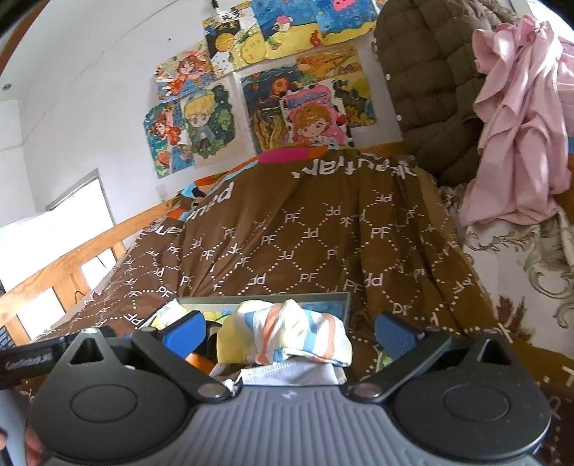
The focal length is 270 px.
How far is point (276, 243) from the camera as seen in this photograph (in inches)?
22.96

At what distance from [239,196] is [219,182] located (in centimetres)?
18.4

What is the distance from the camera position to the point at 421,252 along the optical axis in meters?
0.43

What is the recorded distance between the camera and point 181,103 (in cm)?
107.0

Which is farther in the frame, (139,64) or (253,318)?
(139,64)

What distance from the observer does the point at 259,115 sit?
40.96 inches

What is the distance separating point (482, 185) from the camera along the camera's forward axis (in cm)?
36.6

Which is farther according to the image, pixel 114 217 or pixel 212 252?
pixel 114 217

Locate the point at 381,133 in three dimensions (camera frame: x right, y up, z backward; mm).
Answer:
(375, 473, -978)

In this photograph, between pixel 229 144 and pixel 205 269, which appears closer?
pixel 205 269

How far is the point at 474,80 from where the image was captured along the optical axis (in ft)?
1.25

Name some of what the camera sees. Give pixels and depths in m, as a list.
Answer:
- folded cloth (298, 330): 0.228 m

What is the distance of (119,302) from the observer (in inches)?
18.26

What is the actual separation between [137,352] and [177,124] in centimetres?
132.3

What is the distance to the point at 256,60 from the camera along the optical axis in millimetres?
938

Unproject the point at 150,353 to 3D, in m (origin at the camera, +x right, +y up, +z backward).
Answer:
(-0.043, -0.032, -0.070)

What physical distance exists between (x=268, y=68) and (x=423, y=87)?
0.69 metres

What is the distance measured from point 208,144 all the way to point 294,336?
1136 millimetres
